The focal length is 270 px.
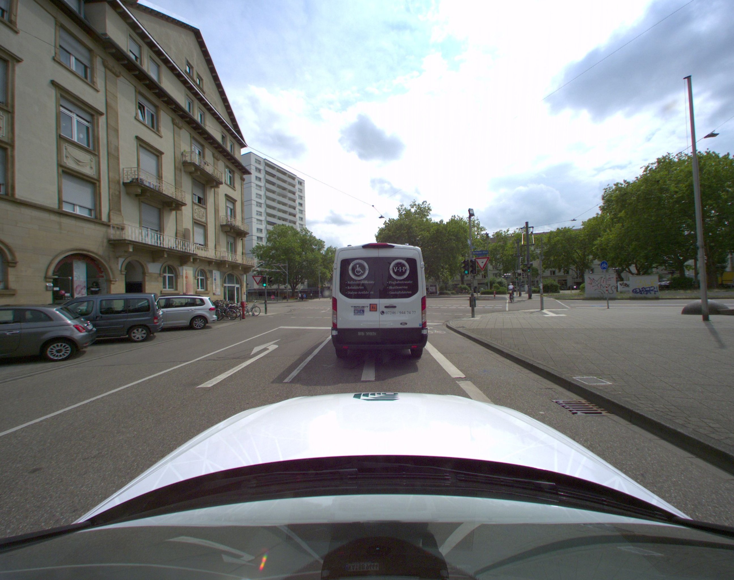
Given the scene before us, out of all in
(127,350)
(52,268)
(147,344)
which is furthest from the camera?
(52,268)

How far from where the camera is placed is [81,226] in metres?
13.8

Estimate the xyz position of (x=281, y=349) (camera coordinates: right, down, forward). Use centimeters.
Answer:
(-246, 164, 750)

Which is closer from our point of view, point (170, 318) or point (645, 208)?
point (170, 318)

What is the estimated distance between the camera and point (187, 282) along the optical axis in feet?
70.2

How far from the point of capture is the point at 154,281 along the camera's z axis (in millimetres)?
18190

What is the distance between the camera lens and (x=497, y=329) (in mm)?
9305

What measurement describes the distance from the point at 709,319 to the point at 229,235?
106ft

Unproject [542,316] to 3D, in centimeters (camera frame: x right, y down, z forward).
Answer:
(811, 132, 1302)

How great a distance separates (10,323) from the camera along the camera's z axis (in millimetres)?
6999

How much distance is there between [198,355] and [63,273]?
15.9m

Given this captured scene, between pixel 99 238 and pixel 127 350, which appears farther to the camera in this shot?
pixel 99 238

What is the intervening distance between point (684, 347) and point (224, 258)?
30.1m

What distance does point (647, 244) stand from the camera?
138 feet

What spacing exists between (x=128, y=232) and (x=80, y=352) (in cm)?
984

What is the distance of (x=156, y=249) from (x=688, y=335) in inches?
952

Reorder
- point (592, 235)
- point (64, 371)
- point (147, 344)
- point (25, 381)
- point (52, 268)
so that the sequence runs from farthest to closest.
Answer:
1. point (592, 235)
2. point (52, 268)
3. point (147, 344)
4. point (64, 371)
5. point (25, 381)

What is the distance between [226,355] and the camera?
24.0 ft

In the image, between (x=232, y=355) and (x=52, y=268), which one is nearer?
(x=232, y=355)

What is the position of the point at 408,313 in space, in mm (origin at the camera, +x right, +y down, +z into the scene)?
(708, 498, 5411)

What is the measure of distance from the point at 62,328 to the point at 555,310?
21616 mm

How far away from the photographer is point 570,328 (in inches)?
343

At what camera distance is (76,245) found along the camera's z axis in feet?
44.3
